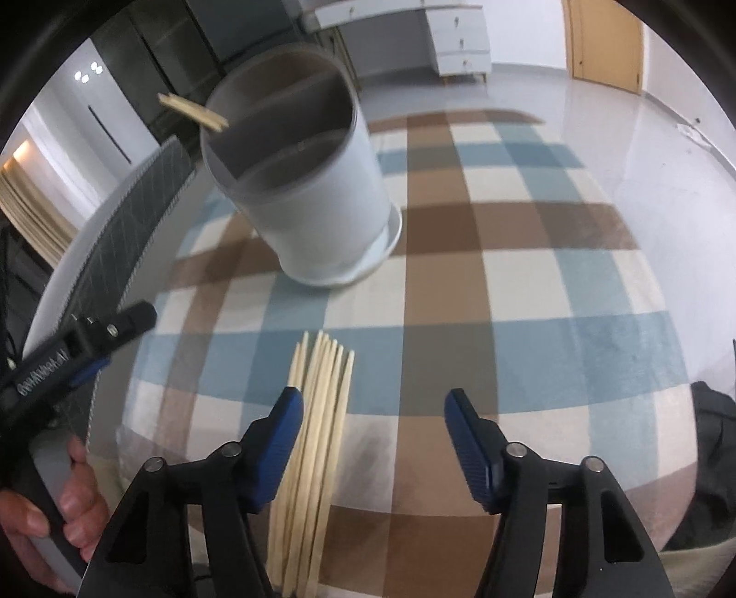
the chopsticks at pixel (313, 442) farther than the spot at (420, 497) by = 31mm.
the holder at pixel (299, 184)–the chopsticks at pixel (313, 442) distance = 163mm.
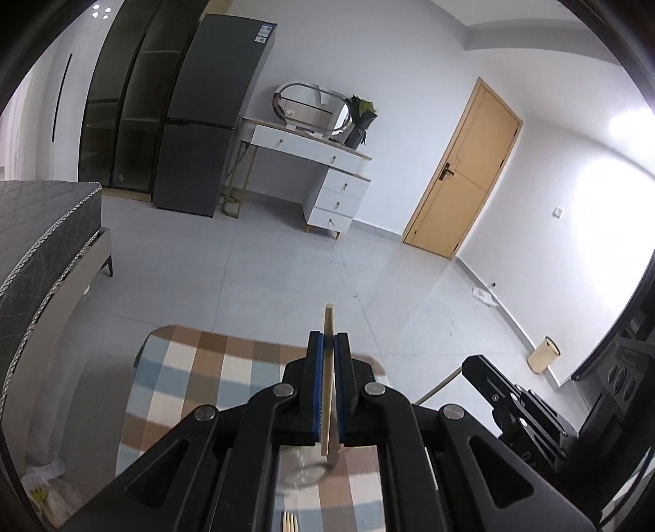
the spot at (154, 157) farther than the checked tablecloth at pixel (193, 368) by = 848mm.
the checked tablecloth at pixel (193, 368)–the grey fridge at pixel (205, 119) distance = 1465mm.
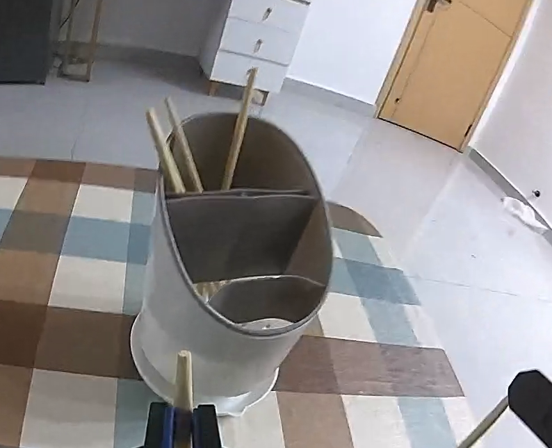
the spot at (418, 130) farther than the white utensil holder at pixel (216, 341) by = 2727mm.
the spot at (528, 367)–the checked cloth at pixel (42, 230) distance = 1420mm.
